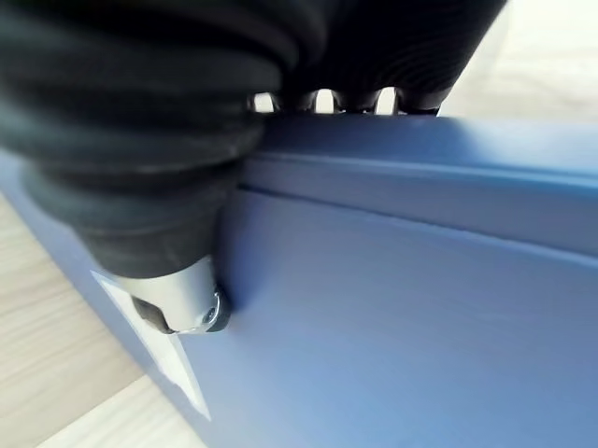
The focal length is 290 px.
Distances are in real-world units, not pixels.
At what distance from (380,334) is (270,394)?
0.242 feet

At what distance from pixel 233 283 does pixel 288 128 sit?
52 millimetres

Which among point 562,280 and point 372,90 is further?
point 372,90

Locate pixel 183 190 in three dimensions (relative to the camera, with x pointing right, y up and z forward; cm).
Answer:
(-2.2, 1.0, 6.3)

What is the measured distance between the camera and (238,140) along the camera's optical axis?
0.061 meters

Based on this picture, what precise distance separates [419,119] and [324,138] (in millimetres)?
21

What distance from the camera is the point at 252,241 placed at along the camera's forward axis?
8.3cm

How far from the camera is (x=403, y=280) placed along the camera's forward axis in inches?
2.36

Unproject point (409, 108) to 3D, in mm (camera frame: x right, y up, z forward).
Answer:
(37, 38, 87)

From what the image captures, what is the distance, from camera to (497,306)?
5.2cm

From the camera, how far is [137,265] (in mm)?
73

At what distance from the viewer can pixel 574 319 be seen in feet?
0.154

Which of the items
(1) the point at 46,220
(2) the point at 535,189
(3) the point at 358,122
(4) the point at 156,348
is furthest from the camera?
(1) the point at 46,220

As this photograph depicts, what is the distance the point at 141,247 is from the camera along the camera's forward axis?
69 mm

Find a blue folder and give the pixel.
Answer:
(402,281)

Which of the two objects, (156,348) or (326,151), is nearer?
(326,151)

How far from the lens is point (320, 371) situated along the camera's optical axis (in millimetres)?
95

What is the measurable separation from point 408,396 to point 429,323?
3.0 cm
